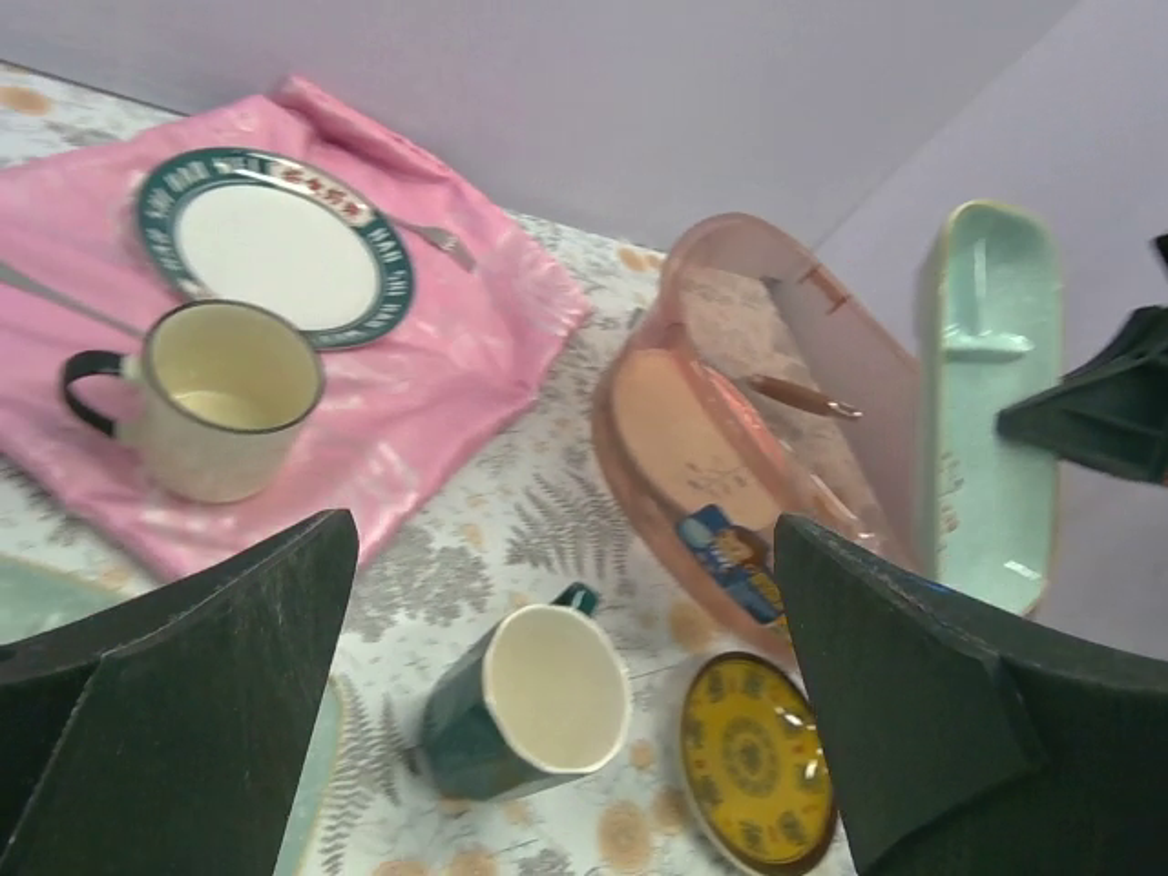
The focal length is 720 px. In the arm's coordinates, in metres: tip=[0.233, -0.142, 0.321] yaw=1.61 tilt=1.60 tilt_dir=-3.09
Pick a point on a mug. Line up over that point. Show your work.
Mug: at (229, 378)
Going straight down, the gripper lands at: (226, 829)
Gap right in the picture ≈ -0.078 m
Gap up in the picture ≈ 0.213 m
Picture right, in the arm's axes = (cos(yaw), sin(yaw)) = (cos(1.61), sin(1.61)) = (-0.039, 0.999)
Picture up, in the arm's axes = (-sin(yaw), cos(yaw)) = (-0.999, -0.039)
Move = gap right × picture right + gap up × picture up = -0.078 × (-0.039, 0.999) + 0.213 × (-0.999, -0.039) = (-0.210, -0.086) m
New position = tip + move = (0.233, -0.142) + (-0.210, -0.086) = (0.023, -0.228) m
Length of the move = √((-0.210)² + (-0.086)²) = 0.227 m
Lined up before the move (within 0.02 m)? 0.227 ≥ 0.02, so no
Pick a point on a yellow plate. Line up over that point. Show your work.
Yellow plate: at (752, 752)
Going straight down, the gripper lands at: (226, 829)
Gap right in the picture ≈ 0.339 m
Gap up in the picture ≈ 0.092 m
Picture right, in the arm's axes = (cos(yaw), sin(yaw)) = (cos(1.61), sin(1.61)) = (-0.039, 0.999)
Picture up, in the arm's axes = (-sin(yaw), cos(yaw)) = (-0.999, -0.039)
Move = gap right × picture right + gap up × picture up = 0.339 × (-0.039, 0.999) + 0.092 × (-0.999, -0.039) = (-0.105, 0.335) m
New position = tip + move = (0.233, -0.142) + (-0.105, 0.335) = (0.128, 0.193) m
Length of the move = √((-0.105)² + 0.335²) = 0.351 m
Lined up before the move (within 0.02 m)? 0.351 ≥ 0.02, so no
